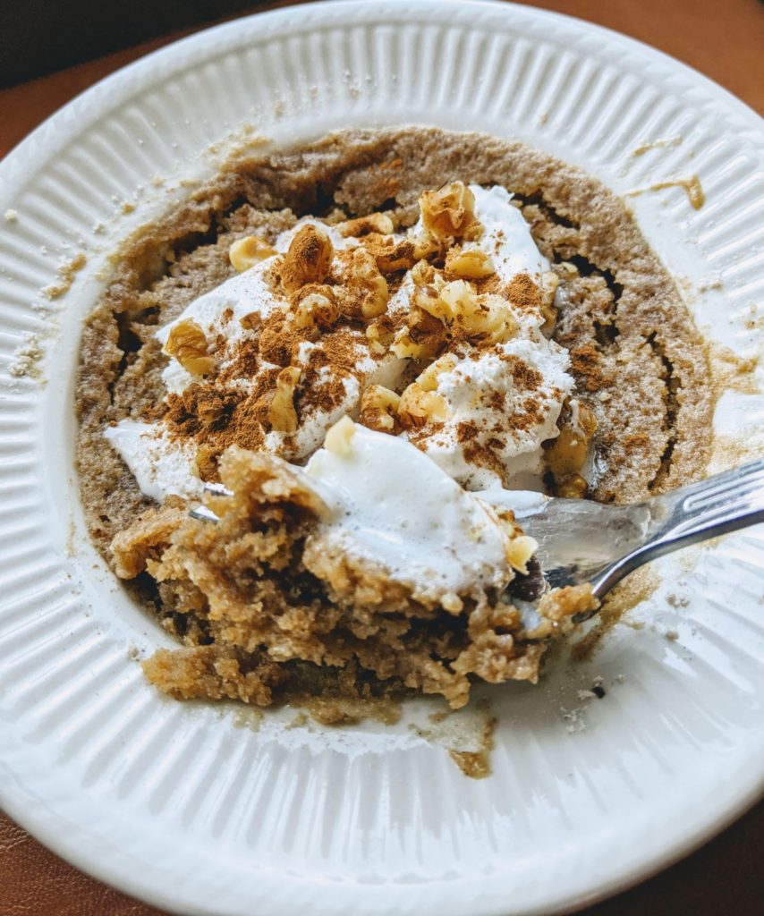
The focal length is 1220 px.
need width of the moist cake piece at pixel 394,358
A: 8.9 centimeters
B: 5.3 centimeters
C: 14.9 centimeters
D: 3.2 centimeters
C: 14.9 centimeters
will need to grip the chopped walnut at pixel 365,284, how wide is it
(Unit: centimetres)
0.9 centimeters
Measure the whipped cream dollop at pixel 464,386 for me, longest side.
A: 11.1 centimeters
B: 21.4 centimeters
C: 41.2 centimeters
A: 11.1 centimeters
Please estimate the real-world length of the walnut piece at pixel 284,401, taking its longest visible dimension. (Unit: centimetres)
1.5 centimeters
